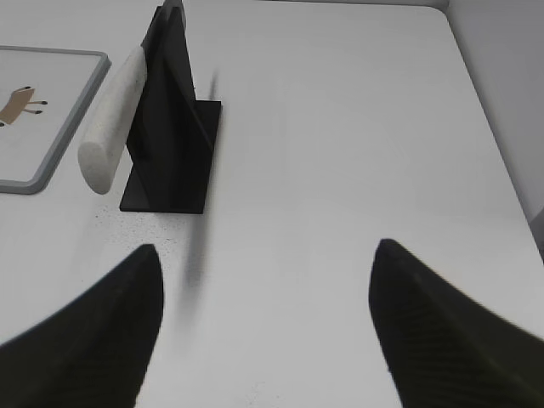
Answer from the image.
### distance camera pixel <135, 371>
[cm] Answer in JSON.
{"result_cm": 9.9}

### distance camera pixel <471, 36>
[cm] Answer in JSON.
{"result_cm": 54.8}

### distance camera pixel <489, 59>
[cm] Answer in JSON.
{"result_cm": 50.1}

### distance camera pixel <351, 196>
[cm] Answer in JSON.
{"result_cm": 41.0}

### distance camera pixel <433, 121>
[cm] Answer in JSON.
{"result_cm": 47.5}

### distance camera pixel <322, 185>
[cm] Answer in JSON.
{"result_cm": 41.7}

